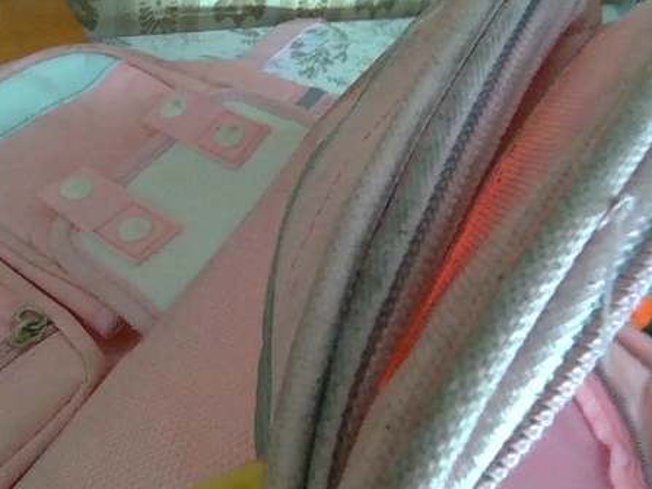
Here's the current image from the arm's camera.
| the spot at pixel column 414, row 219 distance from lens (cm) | 6.5 |
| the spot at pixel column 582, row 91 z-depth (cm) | 6.5 |
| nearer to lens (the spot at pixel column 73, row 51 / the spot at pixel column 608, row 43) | spot at pixel column 608, row 43 |
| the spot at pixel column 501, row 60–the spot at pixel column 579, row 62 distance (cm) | 0.9 |
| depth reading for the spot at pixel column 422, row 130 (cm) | 6.7 |
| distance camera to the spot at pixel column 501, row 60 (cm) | 6.9 |
